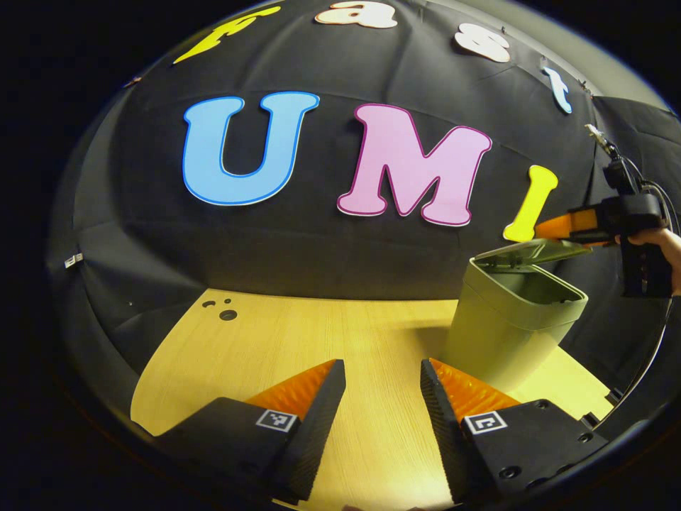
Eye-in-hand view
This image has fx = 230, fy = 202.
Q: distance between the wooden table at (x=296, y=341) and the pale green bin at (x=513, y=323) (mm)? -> 462 mm
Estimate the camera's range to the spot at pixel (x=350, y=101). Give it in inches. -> 15 in
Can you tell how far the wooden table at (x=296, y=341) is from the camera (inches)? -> 20 in
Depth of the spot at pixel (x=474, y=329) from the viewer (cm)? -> 33 cm
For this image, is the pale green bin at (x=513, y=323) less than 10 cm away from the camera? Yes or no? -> no
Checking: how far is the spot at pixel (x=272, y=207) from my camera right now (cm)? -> 50 cm
